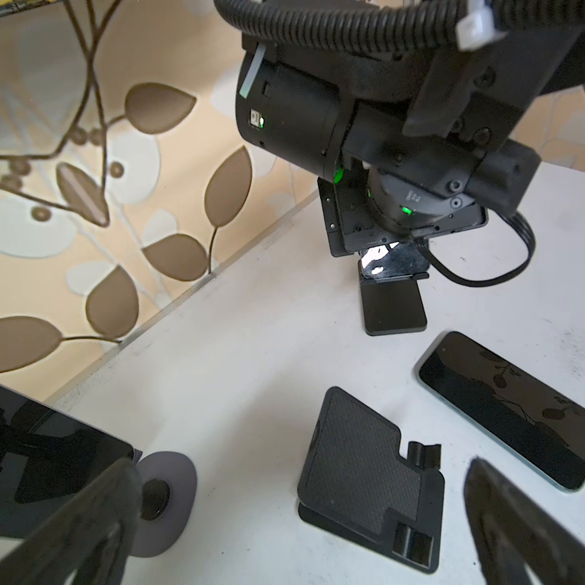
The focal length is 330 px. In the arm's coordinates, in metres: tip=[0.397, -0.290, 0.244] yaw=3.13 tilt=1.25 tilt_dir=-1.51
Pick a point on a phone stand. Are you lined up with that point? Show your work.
Phone stand: at (370, 496)
Where the gripper would land, going straight down: (356, 577)
Error right in the image ≈ 0.019 m
Error up in the image ≈ 0.029 m
Image right, in the arm's axes = (cos(yaw), sin(yaw)) = (cos(3.13), sin(3.13)) = (-1.000, 0.012)
Image up, in the arm's axes = (-sin(yaw), cos(yaw)) = (-0.012, -1.000)
Move = error right × image right + error up × image up = 0.019 × (-1.000, 0.012) + 0.029 × (-0.012, -1.000) = (-0.019, -0.029) m
Goal = tip + move = (0.397, -0.290) + (-0.019, -0.029) = (0.378, -0.319) m
Length of the move = √((-0.019)² + (-0.029)²) = 0.035 m
Lined up (within 0.02 m)? 0.035 ≥ 0.02, so no
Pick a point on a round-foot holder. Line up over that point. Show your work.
Round-foot holder: at (165, 470)
Where the gripper would land, going straight down: (356, 577)
Error right in the image ≈ -0.182 m
Error up in the image ≈ 0.083 m
Image right, in the arm's axes = (cos(yaw), sin(yaw)) = (cos(3.13), sin(3.13)) = (-1.000, 0.012)
Image up, in the arm's axes = (-sin(yaw), cos(yaw)) = (-0.012, -1.000)
Move = error right × image right + error up × image up = -0.182 × (-1.000, 0.012) + 0.083 × (-0.012, -1.000) = (0.181, -0.085) m
Goal = tip + move = (0.397, -0.290) + (0.181, -0.085) = (0.578, -0.375) m
Length of the move = √(0.181² + (-0.085)²) = 0.200 m
Lined up to begin with (within 0.02 m)? 0.200 ≥ 0.02, so no
